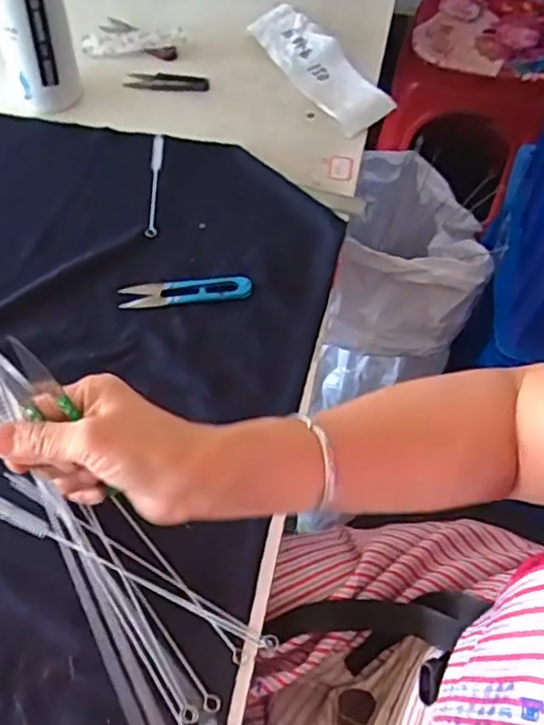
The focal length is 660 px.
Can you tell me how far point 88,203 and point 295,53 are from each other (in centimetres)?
34.6

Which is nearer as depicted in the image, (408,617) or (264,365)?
(408,617)

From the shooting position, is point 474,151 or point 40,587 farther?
point 474,151

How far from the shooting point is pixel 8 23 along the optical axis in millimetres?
704

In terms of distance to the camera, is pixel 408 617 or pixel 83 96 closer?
pixel 408 617

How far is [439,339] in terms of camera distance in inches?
35.22

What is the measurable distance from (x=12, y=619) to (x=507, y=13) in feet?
4.414

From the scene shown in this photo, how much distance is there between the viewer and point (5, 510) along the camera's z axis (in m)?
0.477

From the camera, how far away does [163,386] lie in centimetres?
55.6

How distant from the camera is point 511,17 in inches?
50.37

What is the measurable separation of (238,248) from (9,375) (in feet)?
1.138

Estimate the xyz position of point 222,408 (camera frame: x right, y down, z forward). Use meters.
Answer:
(-0.043, 0.039, 0.558)

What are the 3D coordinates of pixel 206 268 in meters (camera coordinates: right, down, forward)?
(-0.064, -0.089, 0.635)

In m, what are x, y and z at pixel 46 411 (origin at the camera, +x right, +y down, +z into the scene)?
(-0.120, 0.026, 0.343)

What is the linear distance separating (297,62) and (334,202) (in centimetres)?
24.9

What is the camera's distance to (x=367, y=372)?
3.076 ft

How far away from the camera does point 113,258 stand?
2.039 ft

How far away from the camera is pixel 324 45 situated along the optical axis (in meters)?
0.830

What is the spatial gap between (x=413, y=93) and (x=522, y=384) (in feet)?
3.231

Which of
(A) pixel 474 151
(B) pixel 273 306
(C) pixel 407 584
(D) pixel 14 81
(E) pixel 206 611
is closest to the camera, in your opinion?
(E) pixel 206 611

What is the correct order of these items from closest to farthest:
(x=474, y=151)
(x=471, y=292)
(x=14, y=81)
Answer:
(x=14, y=81), (x=471, y=292), (x=474, y=151)

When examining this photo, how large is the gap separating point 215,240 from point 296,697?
0.415m

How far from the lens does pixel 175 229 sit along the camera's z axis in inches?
26.01
